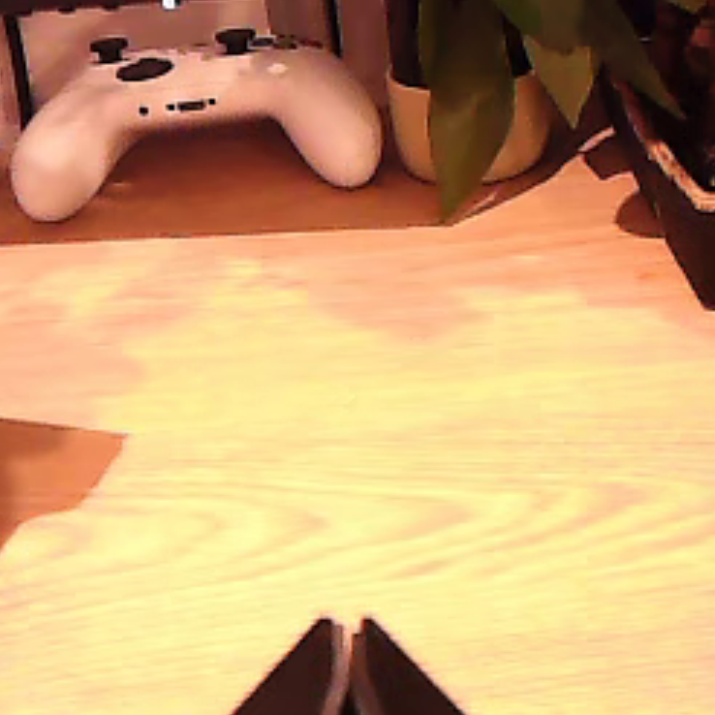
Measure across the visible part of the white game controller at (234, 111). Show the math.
Actual size: about 14.9 cm
Opposite edges: (22, 135), (369, 97)
Size in the image = sqrt((369 - 22)^2 + (135 - 97)^2) = 349 px
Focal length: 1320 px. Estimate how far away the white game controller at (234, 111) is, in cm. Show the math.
Depth = focal length * actual size / size in the image = 1320 * 14.9 / 349 = 56.4 cm
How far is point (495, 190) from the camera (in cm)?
54.4
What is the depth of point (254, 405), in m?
0.425
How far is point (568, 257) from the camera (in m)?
0.487
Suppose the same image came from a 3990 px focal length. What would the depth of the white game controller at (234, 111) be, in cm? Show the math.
Depth = focal length * actual size / size in the image = 3990 * 14.9 / 349 = 170.3 cm
